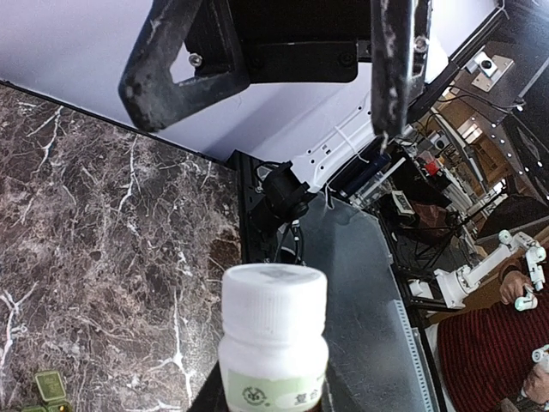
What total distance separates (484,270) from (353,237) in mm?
558

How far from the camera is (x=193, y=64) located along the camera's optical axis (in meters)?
0.114

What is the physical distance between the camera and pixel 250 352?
6.0 centimetres

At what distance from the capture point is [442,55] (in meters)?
0.315

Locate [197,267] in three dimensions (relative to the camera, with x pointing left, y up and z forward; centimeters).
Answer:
(10.9, -9.4, 44.8)

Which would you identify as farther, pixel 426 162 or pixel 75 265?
pixel 426 162

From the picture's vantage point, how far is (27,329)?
0.794 feet

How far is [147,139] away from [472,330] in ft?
3.781

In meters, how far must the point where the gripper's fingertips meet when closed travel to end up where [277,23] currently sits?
0.135

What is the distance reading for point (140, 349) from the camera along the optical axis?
0.316m

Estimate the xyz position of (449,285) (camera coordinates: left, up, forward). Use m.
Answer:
(-0.644, -0.275, 0.877)

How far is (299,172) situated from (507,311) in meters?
0.909

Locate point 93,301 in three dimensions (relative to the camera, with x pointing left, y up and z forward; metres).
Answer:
(0.221, -0.120, 0.317)

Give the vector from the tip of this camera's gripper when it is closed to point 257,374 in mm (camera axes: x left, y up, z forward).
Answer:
(5, 17, -34)

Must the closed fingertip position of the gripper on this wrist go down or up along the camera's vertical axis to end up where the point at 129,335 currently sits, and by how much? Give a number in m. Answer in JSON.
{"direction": "down", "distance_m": 0.107}

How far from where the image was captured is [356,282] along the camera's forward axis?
0.660 metres

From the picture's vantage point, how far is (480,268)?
84.6 centimetres

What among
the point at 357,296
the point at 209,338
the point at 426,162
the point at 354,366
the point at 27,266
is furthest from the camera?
the point at 426,162

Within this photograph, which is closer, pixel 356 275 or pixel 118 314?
pixel 118 314

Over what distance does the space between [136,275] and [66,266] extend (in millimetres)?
101

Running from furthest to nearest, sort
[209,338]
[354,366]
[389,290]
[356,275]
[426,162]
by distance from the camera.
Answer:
[426,162] → [389,290] → [356,275] → [354,366] → [209,338]

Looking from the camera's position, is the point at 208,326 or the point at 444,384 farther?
the point at 444,384

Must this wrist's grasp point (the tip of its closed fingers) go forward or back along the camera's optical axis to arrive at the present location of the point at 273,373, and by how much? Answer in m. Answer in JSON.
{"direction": "back", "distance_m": 0.034}

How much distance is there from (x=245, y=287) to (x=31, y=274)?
1.213 feet

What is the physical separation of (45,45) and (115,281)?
19.82 inches

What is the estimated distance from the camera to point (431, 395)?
0.555 meters

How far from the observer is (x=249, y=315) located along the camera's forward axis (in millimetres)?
61
